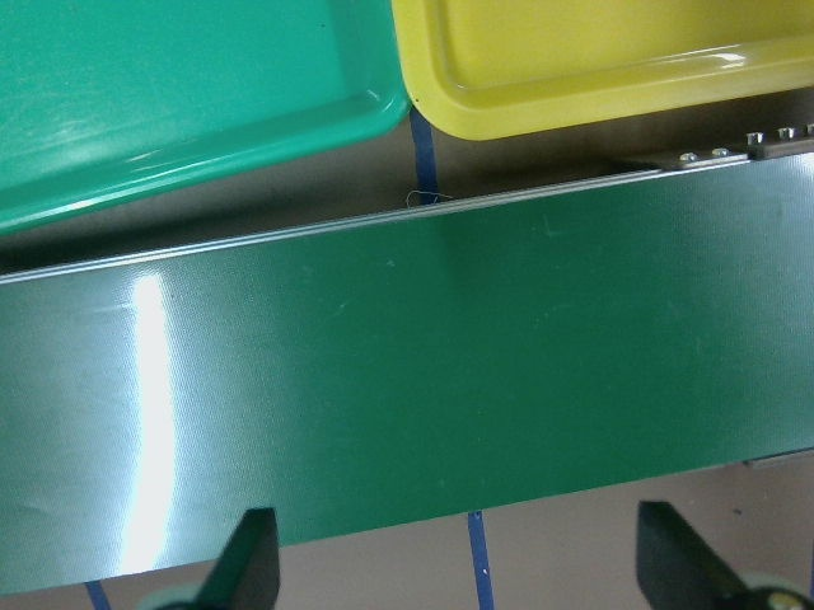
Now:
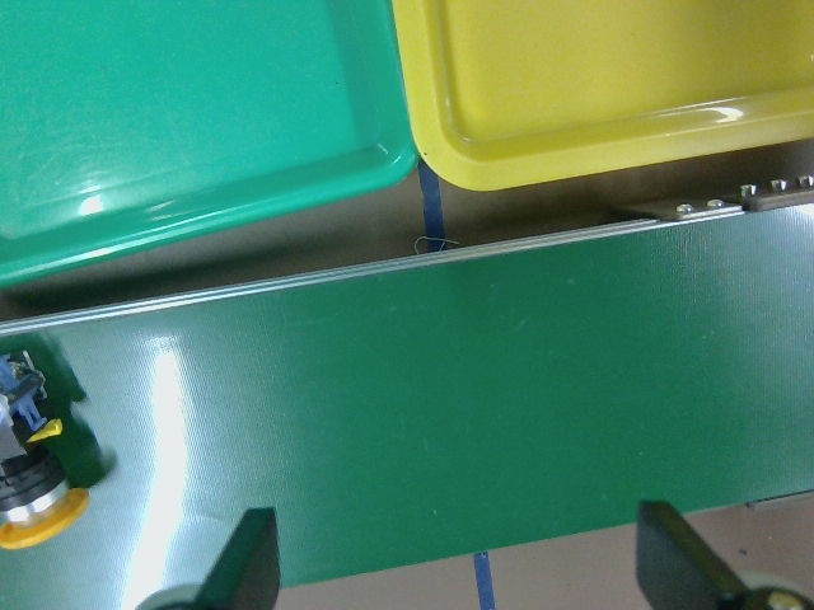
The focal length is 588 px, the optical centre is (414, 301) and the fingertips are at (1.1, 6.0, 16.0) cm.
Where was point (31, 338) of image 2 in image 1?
[5, 295]
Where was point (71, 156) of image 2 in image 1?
[44, 105]
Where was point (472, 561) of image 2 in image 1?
[466, 520]
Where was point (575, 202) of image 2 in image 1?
[573, 154]
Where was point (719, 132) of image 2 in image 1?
[724, 78]
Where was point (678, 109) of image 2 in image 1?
[681, 56]
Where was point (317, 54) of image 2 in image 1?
out of view
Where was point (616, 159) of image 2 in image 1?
[617, 106]
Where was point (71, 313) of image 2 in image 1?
[48, 268]
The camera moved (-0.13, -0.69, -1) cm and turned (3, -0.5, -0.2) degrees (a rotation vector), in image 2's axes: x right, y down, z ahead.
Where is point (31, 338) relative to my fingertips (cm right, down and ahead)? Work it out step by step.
Match in image 1: (5, 295)
Lens distortion: small
With the camera's turn undone = (5, 295) rotated by (-3, 0.5, 0.2) degrees = (12, 324)
Shift in x = 12 − 31 = -19 px
Pixels from centre = 12 − 414 = -402 px
Depth = (focal length × move right − pixels from centre × move ahead) ÷ shift = (588 × (-0.13) − (-402) × (-1)) ÷ (-19) = (-76.44 − 402) ÷ (-19) = -478.44 ÷ (-19) = 25.2 cm
Right of the camera = (x − centre x) × depth ÷ focal length = (31 − 414) × 25.2 ÷ 588 = -16.4 cm
Down from the camera = (y − centre y) × depth ÷ focal length = (338 − 301) × 25.2 ÷ 588 = 1.6 cm
Offset = (right, down, depth) − fingertips = (-16.4, 1.6, 25.2) − (1.1, 6.0, 16.0) = (-17.5, -4.4, 9.2) cm
If I closed now, would that point be between the fingertips? no
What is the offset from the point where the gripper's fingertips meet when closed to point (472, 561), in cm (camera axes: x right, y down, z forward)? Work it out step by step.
Match in image 1: (466, 520)
Lens distortion: small
With the camera's turn undone = (466, 520) rotated by (-3, 0.5, 0.2) degrees = (472, 556)
Shift in y = 556 − 561 = -5 px, too small to triangulate
Estimated depth ≈ 37.9 cm
Right of the camera = (x − centre x) × depth ÷ focal length = (472 − 414) × 37.9 ÷ 588 = 3.7 cm
Down from the camera = (y − centre y) × depth ÷ focal length = (561 − 301) × 37.9 ÷ 588 = 16.8 cm
Offset = (right, down, depth) − fingertips = (3.7, 16.8, 37.9) − (1.1, 6.0, 16.0) = (2.6, 10.8, 21.9) cm
If I closed now, would that point be between the fingertips? no
